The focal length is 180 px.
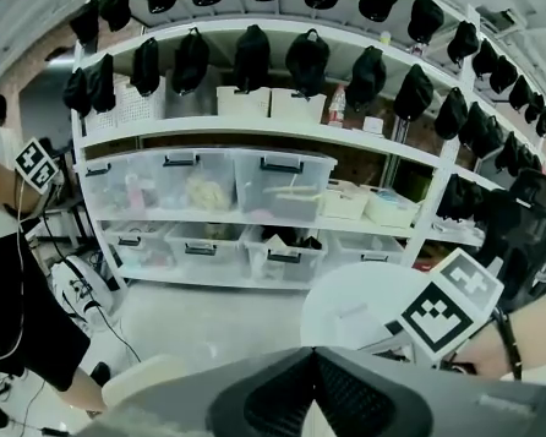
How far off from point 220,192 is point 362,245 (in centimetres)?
94.1

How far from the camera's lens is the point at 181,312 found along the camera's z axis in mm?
1019

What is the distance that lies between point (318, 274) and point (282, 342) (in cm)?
43.4

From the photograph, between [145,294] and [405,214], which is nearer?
[405,214]

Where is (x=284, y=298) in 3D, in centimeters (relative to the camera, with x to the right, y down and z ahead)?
(6.8, 53.1, 115.7)

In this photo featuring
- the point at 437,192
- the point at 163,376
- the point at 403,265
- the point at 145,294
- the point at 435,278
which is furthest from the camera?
the point at 145,294

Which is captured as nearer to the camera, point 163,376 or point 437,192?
point 163,376

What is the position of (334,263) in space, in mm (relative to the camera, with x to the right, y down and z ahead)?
(339, 247, 954)

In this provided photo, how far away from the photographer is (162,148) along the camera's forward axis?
862mm

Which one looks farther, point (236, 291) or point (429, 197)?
point (236, 291)

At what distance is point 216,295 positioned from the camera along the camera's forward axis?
1161mm

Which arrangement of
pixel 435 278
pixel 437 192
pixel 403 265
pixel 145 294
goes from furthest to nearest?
pixel 145 294 > pixel 403 265 > pixel 437 192 > pixel 435 278

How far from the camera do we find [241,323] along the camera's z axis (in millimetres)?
968

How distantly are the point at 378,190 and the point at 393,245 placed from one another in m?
0.37

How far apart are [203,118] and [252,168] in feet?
1.01

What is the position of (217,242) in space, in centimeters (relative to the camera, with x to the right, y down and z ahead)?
(-27.9, 11.7, 91.6)

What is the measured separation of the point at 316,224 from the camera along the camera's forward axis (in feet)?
2.91

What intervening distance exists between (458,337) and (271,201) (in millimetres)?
773

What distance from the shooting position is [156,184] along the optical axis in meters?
0.86

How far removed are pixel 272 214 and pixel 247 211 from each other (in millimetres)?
113

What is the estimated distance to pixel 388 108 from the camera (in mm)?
1154

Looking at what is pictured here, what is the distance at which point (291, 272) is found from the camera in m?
0.98

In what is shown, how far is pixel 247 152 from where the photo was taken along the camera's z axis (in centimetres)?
71.9
